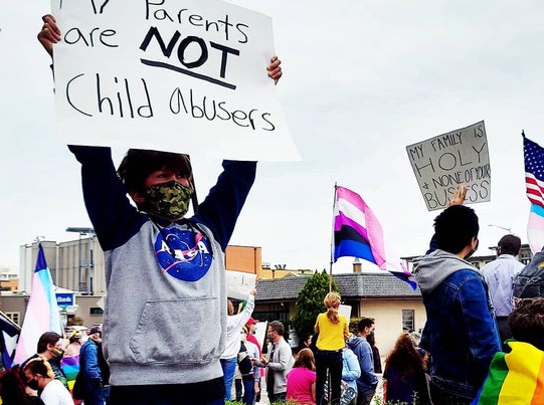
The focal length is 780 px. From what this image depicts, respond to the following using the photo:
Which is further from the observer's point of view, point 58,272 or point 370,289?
point 58,272

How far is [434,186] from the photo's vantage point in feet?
25.6

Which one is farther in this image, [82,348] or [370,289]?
[370,289]

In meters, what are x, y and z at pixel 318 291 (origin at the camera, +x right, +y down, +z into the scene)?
(2.40, 4.64, 40.39)

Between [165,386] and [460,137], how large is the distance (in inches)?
213

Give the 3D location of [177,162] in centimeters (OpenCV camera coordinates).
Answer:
(-37, -16, 309)

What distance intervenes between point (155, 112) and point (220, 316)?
2.84 ft

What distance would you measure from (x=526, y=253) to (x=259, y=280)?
19456 millimetres

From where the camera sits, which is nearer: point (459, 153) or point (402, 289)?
point (459, 153)

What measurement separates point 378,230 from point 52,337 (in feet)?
20.2

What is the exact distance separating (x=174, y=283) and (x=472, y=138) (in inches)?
206

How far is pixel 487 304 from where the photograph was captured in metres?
4.20

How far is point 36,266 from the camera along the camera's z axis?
10.4 m

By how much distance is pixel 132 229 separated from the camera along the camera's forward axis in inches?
112

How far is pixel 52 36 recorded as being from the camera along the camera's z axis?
3.03 m

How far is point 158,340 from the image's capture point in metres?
2.70

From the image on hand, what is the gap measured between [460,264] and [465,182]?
3.27 meters

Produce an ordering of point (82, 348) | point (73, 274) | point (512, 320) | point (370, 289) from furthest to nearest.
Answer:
1. point (73, 274)
2. point (370, 289)
3. point (82, 348)
4. point (512, 320)

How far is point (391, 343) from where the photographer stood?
1874 inches

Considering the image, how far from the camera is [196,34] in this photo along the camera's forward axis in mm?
3401

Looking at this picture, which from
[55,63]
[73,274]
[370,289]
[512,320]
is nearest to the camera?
[55,63]

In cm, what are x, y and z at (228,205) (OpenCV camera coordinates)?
(-18, 1, 324)

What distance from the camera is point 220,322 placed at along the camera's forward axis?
2890 mm
